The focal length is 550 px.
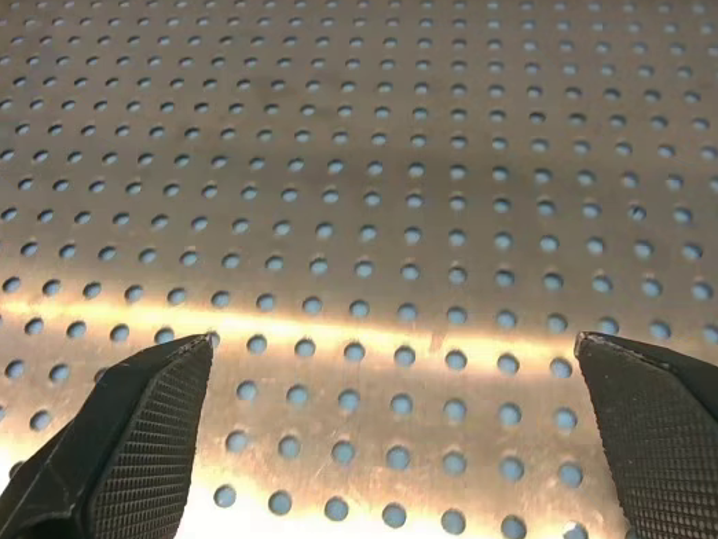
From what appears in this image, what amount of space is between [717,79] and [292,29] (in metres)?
0.210

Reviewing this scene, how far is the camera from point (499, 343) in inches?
7.69

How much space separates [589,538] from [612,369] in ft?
0.320

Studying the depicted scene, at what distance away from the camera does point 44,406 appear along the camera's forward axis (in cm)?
18.2

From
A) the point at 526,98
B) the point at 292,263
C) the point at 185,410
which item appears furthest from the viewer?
the point at 526,98

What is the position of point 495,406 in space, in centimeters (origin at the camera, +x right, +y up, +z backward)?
(4.6, -4.6, -18.4)

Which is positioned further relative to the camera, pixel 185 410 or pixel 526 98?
pixel 526 98

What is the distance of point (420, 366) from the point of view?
0.191 meters

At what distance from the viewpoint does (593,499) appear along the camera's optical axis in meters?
0.168

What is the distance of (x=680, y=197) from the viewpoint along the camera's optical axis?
0.229 meters

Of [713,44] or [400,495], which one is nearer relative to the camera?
[400,495]

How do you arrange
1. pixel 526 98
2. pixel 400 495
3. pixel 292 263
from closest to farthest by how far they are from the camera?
pixel 400 495, pixel 292 263, pixel 526 98

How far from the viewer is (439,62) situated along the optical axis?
10.81 inches

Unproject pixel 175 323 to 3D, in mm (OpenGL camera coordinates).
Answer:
(-69, -20, -200)

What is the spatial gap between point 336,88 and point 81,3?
0.169 m

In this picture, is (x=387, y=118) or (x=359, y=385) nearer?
(x=359, y=385)

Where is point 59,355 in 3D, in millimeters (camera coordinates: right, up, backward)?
(-110, -32, -192)

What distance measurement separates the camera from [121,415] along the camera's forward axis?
2.60 inches

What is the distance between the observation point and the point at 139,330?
7.80 inches

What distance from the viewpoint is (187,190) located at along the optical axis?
0.233 meters

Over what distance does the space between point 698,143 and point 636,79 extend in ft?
0.149

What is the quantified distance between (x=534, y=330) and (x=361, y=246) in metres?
0.072

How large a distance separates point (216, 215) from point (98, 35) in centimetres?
15.1
